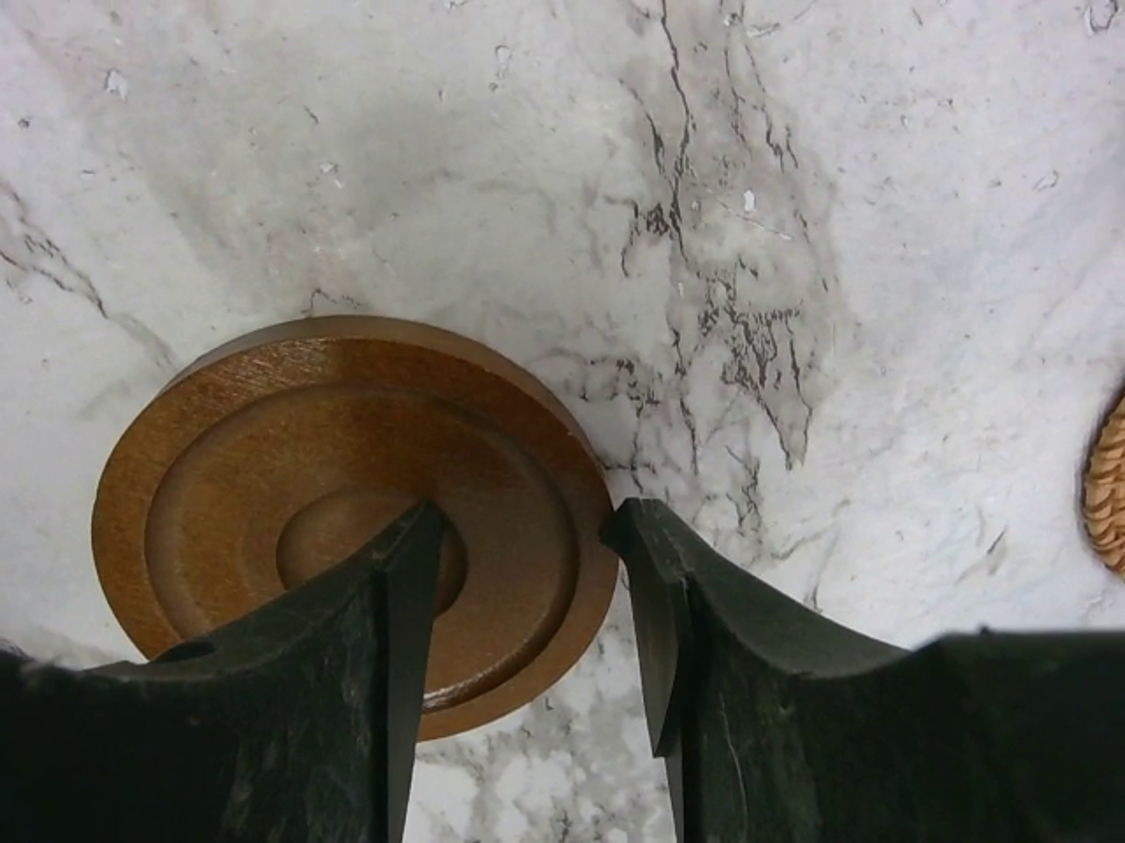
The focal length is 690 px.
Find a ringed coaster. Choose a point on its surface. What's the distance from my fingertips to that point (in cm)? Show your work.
Where the fingertips would meet: at (534, 509), depth ≈ 14.9 cm
Ringed coaster: at (287, 446), depth ≈ 13.7 cm
Forward = object depth − fingertip depth = 13.7 − 14.9 = -1.2 cm
Right of the fingertips ≈ -4.8 cm
Down from the fingertips ≈ -1.4 cm
Total distance = √(forward² + right² + down²) = √((-1.2)² + (-4.8)² + (-1.4)²) = 5.1 cm
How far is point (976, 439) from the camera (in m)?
0.16
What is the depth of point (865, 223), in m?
0.14
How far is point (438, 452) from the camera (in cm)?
14.1
